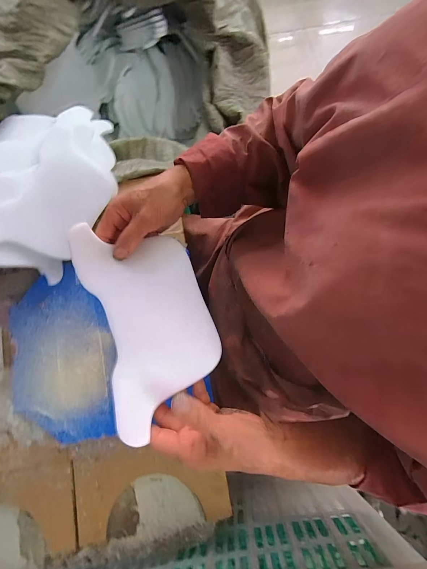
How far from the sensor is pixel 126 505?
1.399 ft

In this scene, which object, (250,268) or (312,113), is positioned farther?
(250,268)

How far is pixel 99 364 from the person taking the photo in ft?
1.49

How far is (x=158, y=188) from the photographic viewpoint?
32.1 centimetres

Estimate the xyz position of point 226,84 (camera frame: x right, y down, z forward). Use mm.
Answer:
(27, -467, 648)

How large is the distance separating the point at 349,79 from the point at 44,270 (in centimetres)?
46.7

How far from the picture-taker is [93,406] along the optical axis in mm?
442

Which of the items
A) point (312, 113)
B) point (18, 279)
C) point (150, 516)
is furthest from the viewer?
point (18, 279)

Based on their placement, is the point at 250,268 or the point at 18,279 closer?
the point at 250,268

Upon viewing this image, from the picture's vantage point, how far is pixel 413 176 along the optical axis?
0.617 feet

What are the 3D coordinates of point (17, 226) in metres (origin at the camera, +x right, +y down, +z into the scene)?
(-0.307, -0.089, 0.411)

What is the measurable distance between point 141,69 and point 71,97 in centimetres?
23.4

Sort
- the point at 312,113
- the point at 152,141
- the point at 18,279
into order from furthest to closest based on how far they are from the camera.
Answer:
the point at 152,141 > the point at 18,279 > the point at 312,113

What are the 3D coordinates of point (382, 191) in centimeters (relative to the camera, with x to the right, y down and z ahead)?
(11.9, -6.6, 20.2)

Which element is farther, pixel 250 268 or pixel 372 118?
pixel 250 268

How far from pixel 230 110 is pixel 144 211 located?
0.46 meters

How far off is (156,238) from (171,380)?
0.17 meters

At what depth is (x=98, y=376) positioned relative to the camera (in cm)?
45.1

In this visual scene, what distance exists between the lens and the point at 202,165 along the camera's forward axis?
1.113 feet

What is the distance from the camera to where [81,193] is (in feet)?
1.55

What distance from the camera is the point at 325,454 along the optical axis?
304 mm

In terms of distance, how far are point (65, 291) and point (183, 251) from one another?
0.25 m

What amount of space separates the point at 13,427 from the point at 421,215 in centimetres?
59.6
